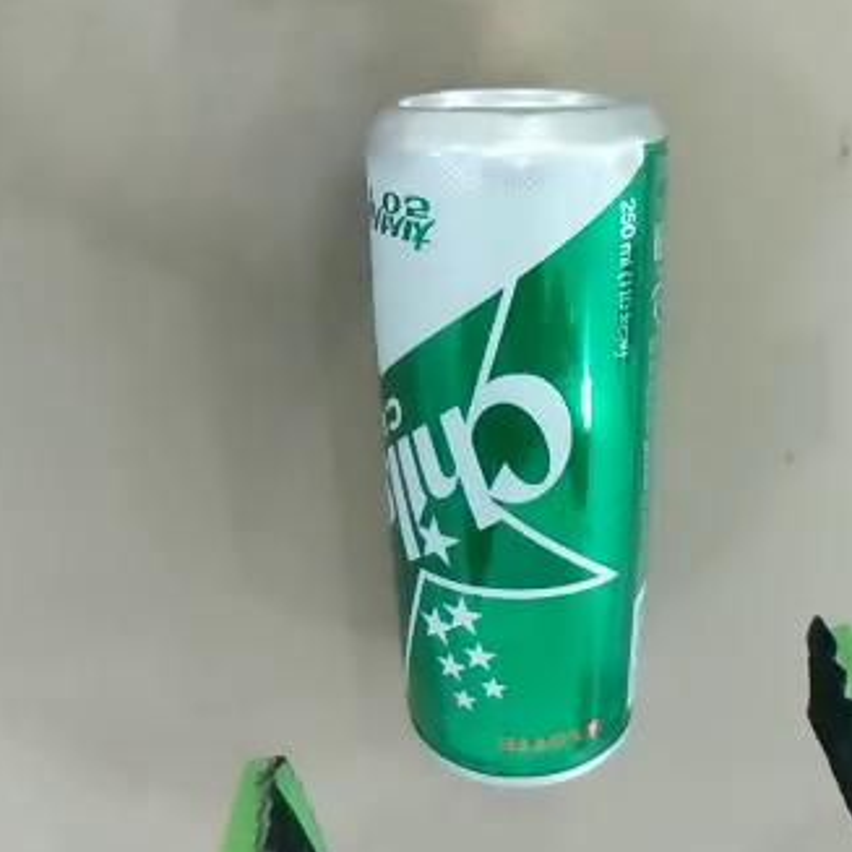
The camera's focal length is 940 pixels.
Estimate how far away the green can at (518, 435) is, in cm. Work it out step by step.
True span ≈ 4.6 cm
Edge pixels: (386, 435), (650, 435)
Span in the image = 650 − 386 = 264 px
Distance from the camera = focal length × true span ÷ span in the image = 940 × 4.6 ÷ 264 = 16.4 cm
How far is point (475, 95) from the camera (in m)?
0.166
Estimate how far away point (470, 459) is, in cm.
15.6
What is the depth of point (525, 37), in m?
0.173
